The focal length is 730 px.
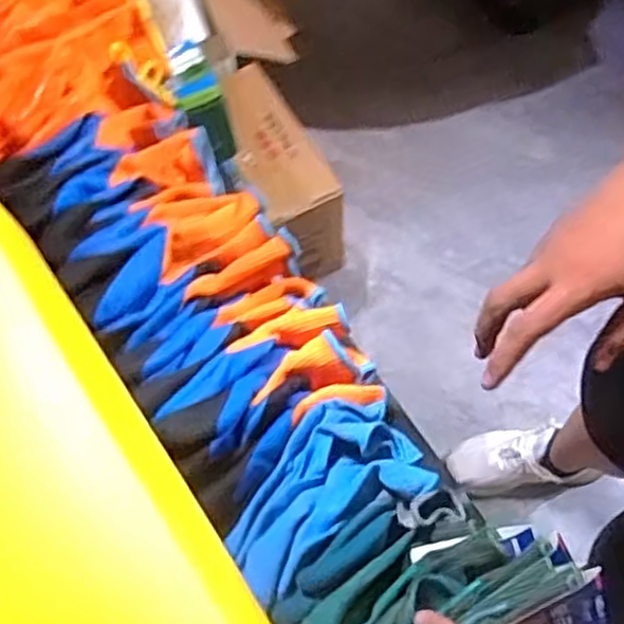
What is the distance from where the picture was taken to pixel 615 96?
1.632 meters

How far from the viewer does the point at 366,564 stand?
0.546 meters

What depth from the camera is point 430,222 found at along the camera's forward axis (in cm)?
155.0

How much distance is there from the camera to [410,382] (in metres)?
1.394

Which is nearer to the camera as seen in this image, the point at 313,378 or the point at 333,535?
the point at 333,535

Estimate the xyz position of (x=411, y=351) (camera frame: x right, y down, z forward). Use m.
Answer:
(0.194, 0.082, 1.419)

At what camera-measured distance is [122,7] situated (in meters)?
0.816

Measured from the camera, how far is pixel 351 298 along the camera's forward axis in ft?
4.802

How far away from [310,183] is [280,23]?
0.411m

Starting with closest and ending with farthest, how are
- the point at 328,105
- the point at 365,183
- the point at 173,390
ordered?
the point at 173,390, the point at 365,183, the point at 328,105

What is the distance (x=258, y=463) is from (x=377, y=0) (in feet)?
4.764

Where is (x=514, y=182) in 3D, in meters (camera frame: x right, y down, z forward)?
(0.428, -0.266, 1.583)

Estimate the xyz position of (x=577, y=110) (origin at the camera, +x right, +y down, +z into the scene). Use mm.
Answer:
(575, -427, 1638)

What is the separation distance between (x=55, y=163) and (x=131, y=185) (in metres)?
0.072

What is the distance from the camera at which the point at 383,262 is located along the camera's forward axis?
1.508 m

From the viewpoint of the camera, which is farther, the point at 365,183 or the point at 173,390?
the point at 365,183

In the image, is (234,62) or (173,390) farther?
(234,62)

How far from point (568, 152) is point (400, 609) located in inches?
50.82

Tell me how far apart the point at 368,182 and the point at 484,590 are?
1155 mm

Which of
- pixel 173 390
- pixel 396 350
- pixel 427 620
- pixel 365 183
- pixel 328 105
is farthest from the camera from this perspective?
pixel 328 105

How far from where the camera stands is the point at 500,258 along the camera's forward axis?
1505mm

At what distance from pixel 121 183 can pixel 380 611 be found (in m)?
0.460

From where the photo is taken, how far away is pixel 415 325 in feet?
4.724
